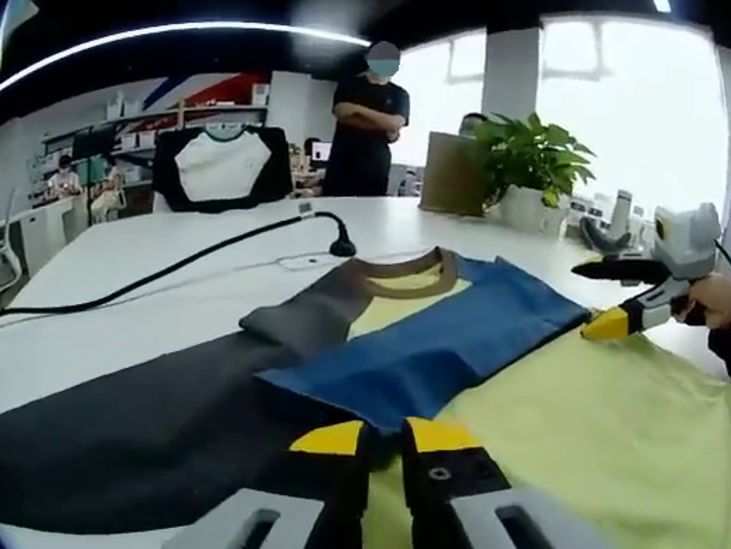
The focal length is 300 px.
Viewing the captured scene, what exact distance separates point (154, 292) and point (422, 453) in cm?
30.6

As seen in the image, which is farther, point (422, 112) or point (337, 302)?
point (422, 112)

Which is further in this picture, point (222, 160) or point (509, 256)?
point (222, 160)

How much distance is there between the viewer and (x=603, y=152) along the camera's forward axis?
1.628 meters

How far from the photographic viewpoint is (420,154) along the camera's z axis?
11.406 ft

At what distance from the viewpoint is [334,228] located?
21.76 inches

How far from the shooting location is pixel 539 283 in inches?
12.32

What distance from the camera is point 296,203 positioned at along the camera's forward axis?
0.853 meters

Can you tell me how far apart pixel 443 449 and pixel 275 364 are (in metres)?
0.121

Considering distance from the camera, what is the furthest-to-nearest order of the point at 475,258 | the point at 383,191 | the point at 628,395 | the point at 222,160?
the point at 383,191
the point at 222,160
the point at 475,258
the point at 628,395

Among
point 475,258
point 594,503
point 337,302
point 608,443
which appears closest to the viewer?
point 594,503

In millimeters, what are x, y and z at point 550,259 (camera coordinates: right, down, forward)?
(359, -33, 500)

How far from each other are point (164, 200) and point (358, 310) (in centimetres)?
77.5

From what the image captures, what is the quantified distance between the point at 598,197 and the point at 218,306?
6.399ft

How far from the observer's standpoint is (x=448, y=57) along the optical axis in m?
2.761

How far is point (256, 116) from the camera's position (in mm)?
4127

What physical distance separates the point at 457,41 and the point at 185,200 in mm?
3503

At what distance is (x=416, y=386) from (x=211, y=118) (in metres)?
5.040

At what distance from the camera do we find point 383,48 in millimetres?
1357

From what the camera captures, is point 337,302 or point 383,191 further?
point 383,191

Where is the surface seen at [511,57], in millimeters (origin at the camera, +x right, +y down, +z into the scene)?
(1336, -2127, 2041)

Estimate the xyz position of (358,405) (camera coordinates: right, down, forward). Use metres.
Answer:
(-0.004, 0.065, 0.138)

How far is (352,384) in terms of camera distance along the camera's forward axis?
0.497ft
